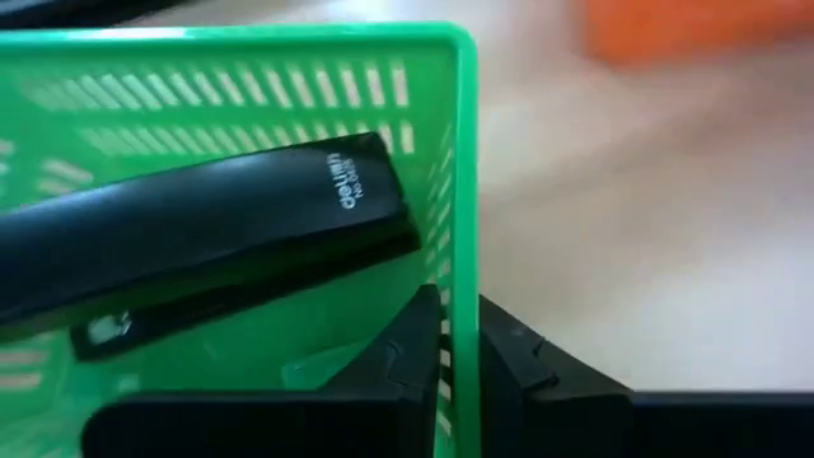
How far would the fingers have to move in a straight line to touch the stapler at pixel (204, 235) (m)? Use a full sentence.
The stapler at pixel (204, 235) lies roughly 0.064 metres from the fingertips.
